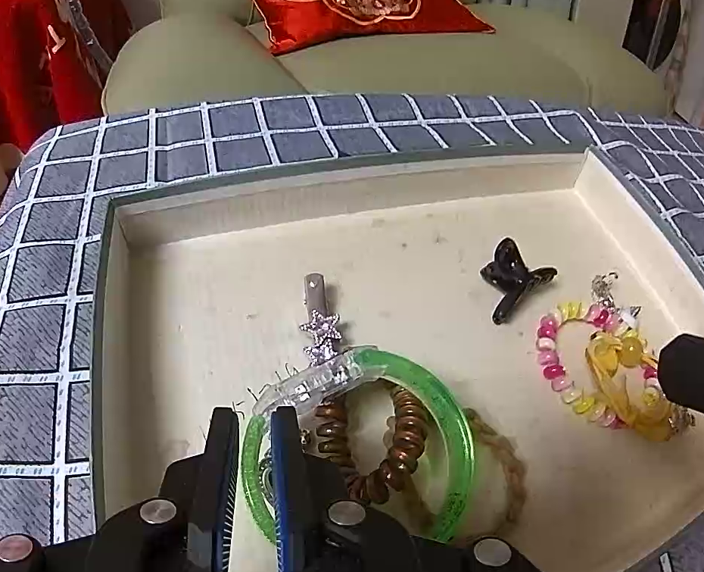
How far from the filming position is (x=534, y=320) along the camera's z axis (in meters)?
0.213

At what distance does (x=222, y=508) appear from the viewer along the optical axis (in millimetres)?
78

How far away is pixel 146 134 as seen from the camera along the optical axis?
297 millimetres

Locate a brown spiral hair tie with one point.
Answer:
(403,434)

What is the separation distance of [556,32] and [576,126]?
2.061ft

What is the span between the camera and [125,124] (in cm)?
30.4

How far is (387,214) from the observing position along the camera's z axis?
0.827 feet

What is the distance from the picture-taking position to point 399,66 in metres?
0.629

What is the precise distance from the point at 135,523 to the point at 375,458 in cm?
10.3

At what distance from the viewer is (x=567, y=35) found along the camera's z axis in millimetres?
796

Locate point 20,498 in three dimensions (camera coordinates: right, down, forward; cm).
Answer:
(-12.4, 8.3, 13.2)

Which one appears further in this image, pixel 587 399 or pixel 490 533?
pixel 587 399

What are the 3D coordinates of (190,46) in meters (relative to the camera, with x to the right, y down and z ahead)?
(-0.210, -0.339, 0.564)

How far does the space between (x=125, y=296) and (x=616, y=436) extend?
0.750ft

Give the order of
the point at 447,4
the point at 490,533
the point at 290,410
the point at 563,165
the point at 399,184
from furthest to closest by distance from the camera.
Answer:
the point at 447,4, the point at 563,165, the point at 399,184, the point at 490,533, the point at 290,410

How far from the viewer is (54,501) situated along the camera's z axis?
13.7 centimetres

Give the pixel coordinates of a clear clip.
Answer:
[313, 385]

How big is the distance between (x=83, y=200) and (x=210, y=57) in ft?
1.294

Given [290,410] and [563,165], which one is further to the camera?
[563,165]

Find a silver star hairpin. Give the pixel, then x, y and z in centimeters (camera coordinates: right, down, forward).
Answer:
(318, 321), at (-1.4, 1.4, 18.9)
